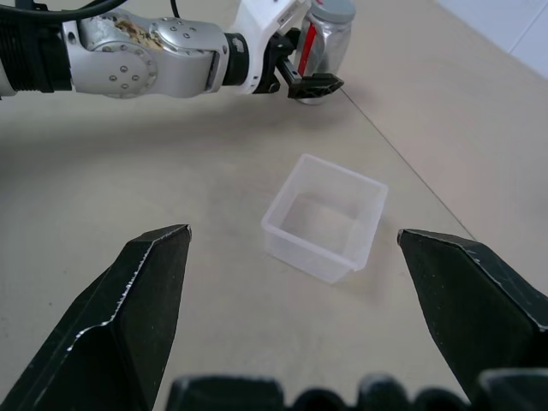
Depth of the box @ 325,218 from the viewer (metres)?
Close to 0.304 metres.
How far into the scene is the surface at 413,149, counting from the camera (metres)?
Maybe 0.384 metres.
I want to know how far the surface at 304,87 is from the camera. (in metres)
Around 0.348 metres.
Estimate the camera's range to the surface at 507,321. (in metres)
It's about 0.062 metres away.
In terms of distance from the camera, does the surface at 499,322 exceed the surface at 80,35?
no
